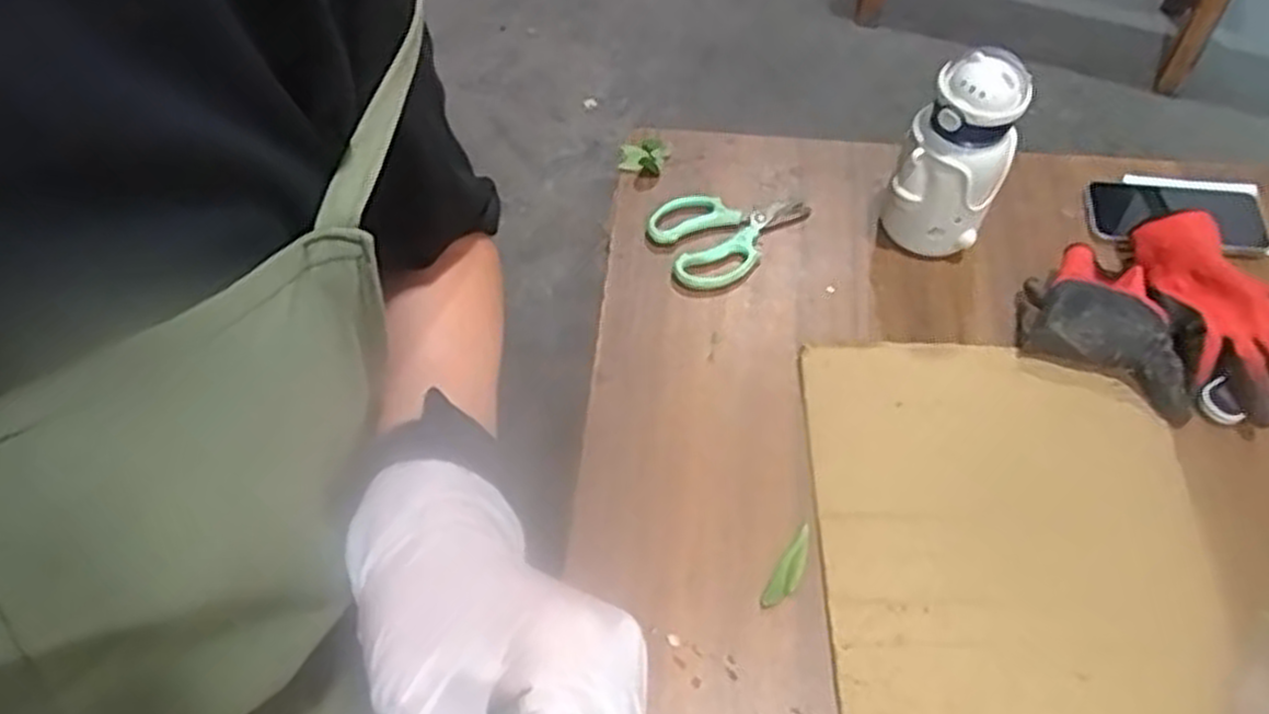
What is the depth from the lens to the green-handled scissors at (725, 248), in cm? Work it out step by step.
Edge pixels: (654, 210), (803, 220)
Physical size parallel to the image plane ≈ 14.1 cm
Size in the image = √((803 - 654)² + (220 - 210)²) = 149 px
Focal length ≈ 860 px
Depth = focal length × physical size / size in the image = 860 × 14.1 / 149 = 81.4 cm
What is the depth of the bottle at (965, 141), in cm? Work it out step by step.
Edge pixels: (999, 49), (918, 258)
Physical size parallel to the image plane ≈ 19.3 cm
Size in the image = √((999 - 918)² + (258 - 49)²) = 224 px
Depth = focal length × physical size / size in the image = 860 × 19.3 / 224 = 74.1 cm
